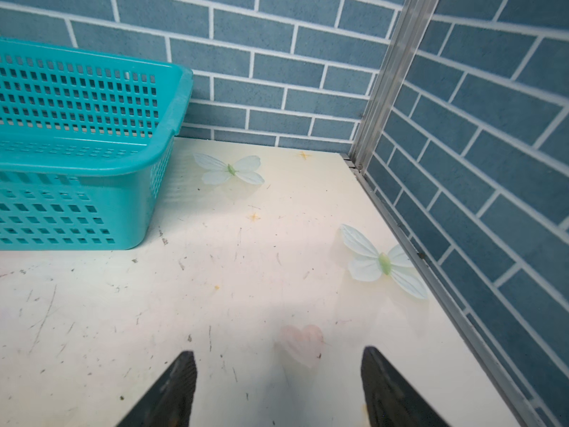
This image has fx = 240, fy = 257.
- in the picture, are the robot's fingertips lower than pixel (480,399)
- No.
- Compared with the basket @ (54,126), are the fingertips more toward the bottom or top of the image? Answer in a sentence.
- The fingertips are closer to the bottom edge than the basket @ (54,126).
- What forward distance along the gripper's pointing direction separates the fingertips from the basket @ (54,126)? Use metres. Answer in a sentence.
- Along the tool axis, the basket @ (54,126) sits beyond the tool tip by 0.298 metres.
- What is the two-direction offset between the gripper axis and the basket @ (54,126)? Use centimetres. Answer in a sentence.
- To line the gripper up with the basket @ (54,126) in its own frame, it should move 30.4 centimetres to the left and 5.0 centimetres up.
